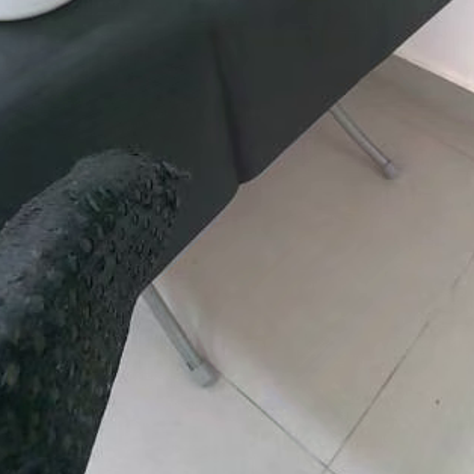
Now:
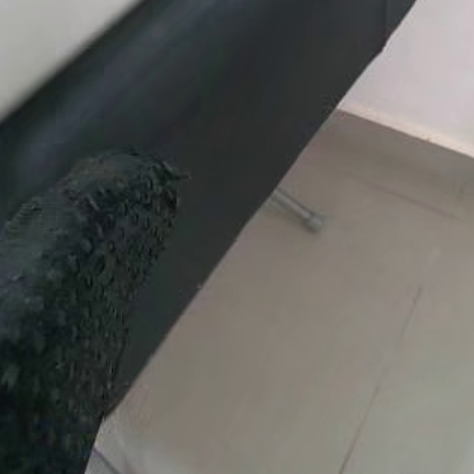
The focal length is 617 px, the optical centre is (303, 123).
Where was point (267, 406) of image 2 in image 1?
[325, 323]
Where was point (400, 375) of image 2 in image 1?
[451, 316]
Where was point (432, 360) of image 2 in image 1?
out of view
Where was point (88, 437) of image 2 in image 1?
on the gripper
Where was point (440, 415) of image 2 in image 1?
out of view
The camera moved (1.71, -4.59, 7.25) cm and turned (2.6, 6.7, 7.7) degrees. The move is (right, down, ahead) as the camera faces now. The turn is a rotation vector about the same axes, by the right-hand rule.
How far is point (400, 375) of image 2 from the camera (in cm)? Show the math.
Match in image 1: (451, 316)
Lens distortion: small
Corrected for the turn = (451, 316) rotated by (-2.6, -6.7, -7.7) degrees = (404, 326)
Disparity in y = 326 - 375 = -49 px
Pixels from centre = 326 - 123 = 203 px
Depth = (focal length × move down - pixels from centre × move ahead) / disparity = (617 × (-4.59) - 203 × 7.25) / (-49) = (-2832.03 - 1471.75) / (-49) = -4303.78 / (-49) = 87.8 cm
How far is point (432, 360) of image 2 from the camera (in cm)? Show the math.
Match in image 1: out of view, so can't triangulate
Depth ≈ 88.0 cm
